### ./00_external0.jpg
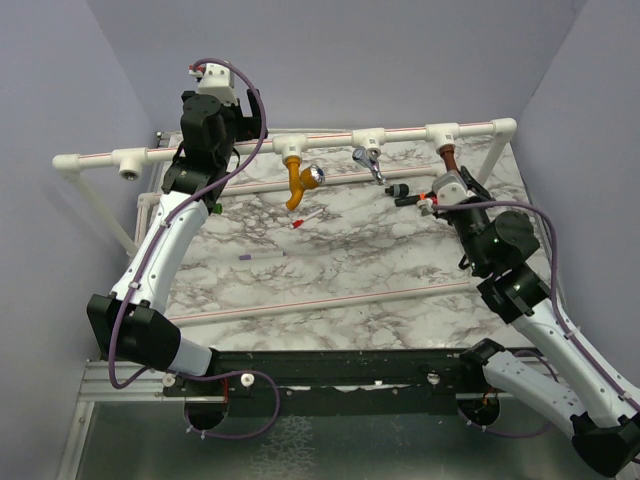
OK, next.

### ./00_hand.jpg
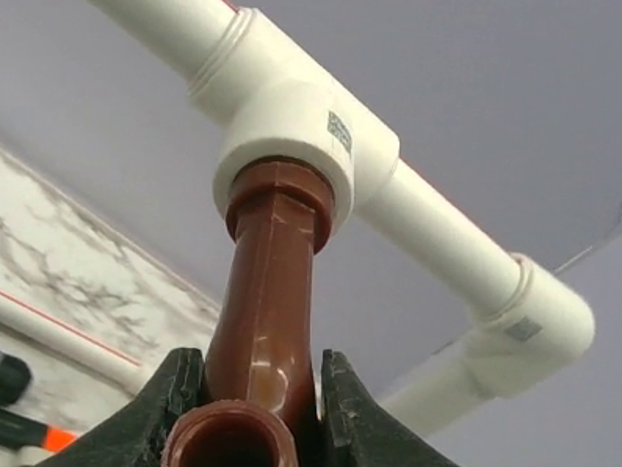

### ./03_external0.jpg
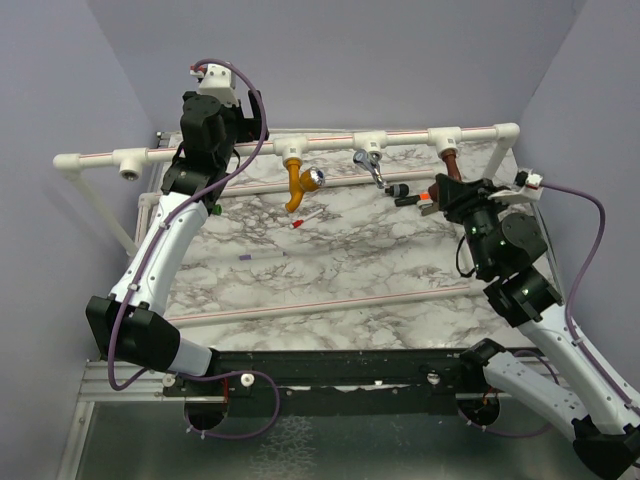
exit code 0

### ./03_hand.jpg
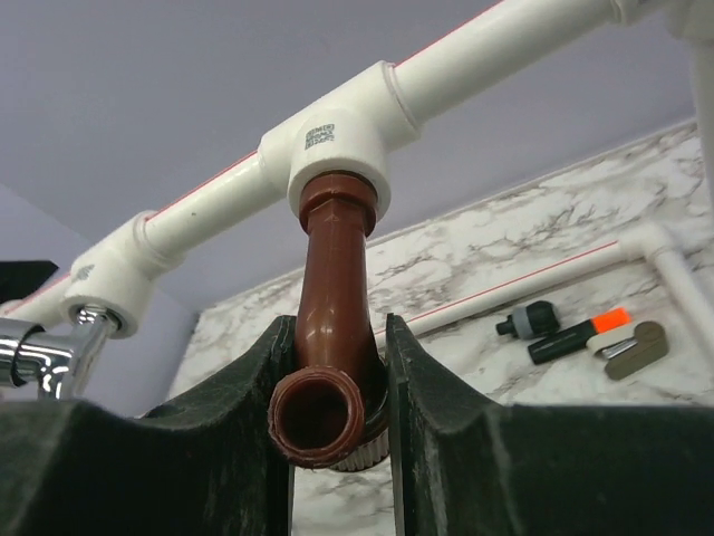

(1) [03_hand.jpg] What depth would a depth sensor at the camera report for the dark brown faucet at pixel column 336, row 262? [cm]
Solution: 12.8 cm
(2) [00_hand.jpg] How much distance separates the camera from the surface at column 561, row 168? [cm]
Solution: 62.6 cm
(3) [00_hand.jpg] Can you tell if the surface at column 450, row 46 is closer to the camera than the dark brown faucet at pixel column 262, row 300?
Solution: no
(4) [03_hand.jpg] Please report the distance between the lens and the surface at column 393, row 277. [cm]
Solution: 70.3 cm
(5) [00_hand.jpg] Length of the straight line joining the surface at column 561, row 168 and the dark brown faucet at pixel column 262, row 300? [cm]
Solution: 57.2 cm
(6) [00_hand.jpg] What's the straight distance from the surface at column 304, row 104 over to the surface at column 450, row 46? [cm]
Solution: 44.7 cm
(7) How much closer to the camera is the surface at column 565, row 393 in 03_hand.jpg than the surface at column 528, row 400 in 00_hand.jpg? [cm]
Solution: 16.4 cm
